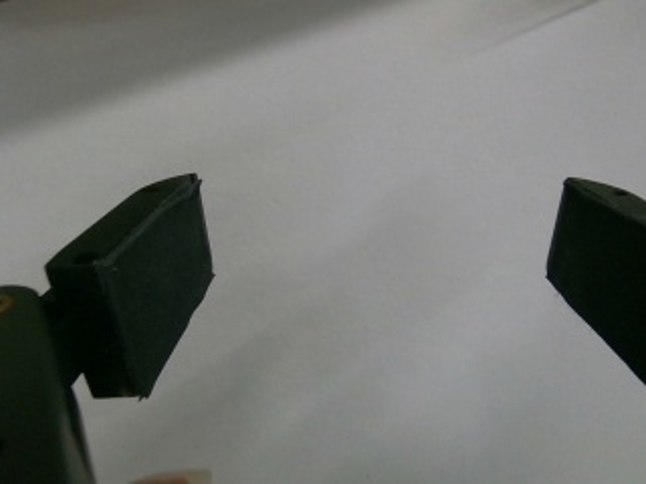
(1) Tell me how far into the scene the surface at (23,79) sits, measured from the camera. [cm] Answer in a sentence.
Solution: The surface at (23,79) lies at roughly 18.9 cm from the camera.
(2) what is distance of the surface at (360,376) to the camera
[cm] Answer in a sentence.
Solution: Relative to the camera, the surface at (360,376) sits at a depth of 14.8 cm.
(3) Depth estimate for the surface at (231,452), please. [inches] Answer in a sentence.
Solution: In this image, the depth of the surface at (231,452) is roughly 5.3 in.
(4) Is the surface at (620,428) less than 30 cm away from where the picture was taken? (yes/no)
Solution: yes
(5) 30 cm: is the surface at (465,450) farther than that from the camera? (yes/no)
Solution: no
